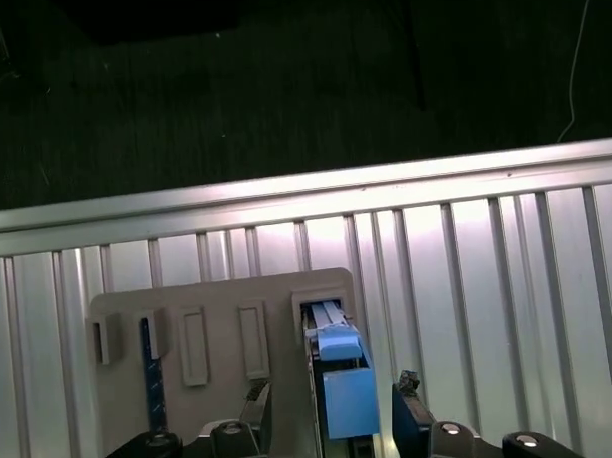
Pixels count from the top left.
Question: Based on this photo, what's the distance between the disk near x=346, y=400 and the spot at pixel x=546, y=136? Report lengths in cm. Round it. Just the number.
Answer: 125

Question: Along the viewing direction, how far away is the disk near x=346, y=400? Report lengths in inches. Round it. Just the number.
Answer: 6

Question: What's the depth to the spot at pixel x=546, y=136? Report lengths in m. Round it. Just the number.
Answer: 1.15

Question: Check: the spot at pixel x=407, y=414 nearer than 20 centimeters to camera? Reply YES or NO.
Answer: YES

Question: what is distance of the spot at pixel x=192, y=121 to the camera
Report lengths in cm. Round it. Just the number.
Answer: 115

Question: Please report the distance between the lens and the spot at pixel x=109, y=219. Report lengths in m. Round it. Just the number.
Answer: 0.32

